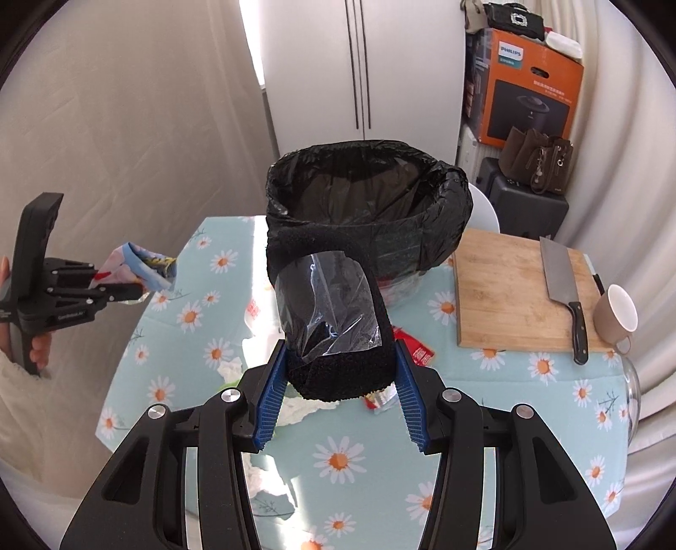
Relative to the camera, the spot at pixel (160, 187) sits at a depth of 0.632 metres.
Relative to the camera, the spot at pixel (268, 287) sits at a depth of 0.445 metres.
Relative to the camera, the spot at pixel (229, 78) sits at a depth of 0.773 metres.
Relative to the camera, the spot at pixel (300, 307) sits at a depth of 0.102 metres.
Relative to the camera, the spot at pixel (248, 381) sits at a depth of 0.085 metres.
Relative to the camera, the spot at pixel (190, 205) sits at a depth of 0.789 metres.
